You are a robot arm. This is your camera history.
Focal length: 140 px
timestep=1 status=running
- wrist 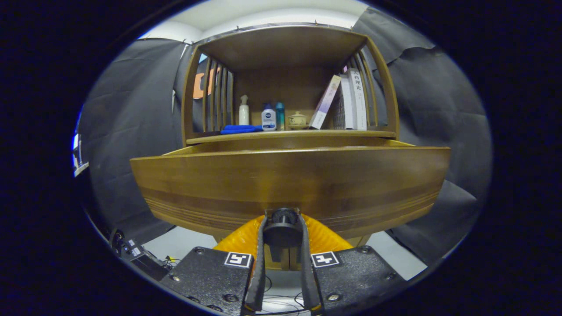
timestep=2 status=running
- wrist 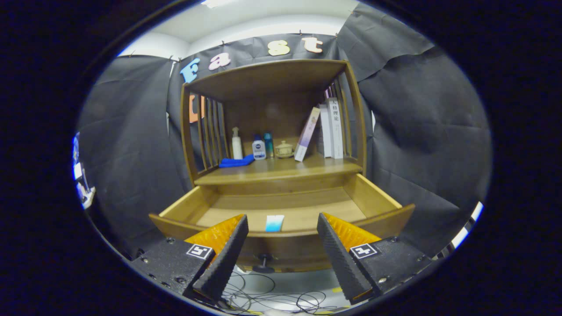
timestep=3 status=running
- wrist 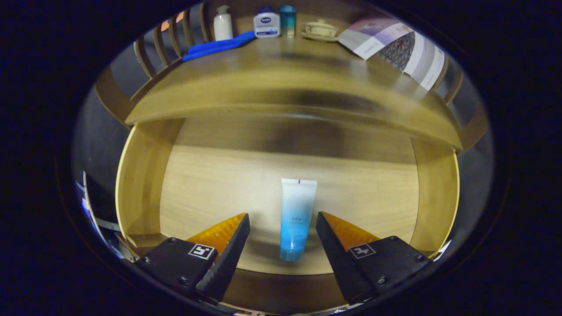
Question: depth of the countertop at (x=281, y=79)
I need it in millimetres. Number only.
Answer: 108

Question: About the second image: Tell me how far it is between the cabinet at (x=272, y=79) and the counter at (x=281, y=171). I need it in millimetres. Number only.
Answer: 385

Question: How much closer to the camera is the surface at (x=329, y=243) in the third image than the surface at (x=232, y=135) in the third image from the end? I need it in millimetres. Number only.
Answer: 200

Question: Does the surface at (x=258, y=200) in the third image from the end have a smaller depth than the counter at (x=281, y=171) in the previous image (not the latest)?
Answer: yes

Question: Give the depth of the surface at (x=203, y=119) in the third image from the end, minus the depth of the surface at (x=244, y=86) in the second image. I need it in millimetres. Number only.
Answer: -87

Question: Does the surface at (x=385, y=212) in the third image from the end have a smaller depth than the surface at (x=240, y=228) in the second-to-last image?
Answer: no

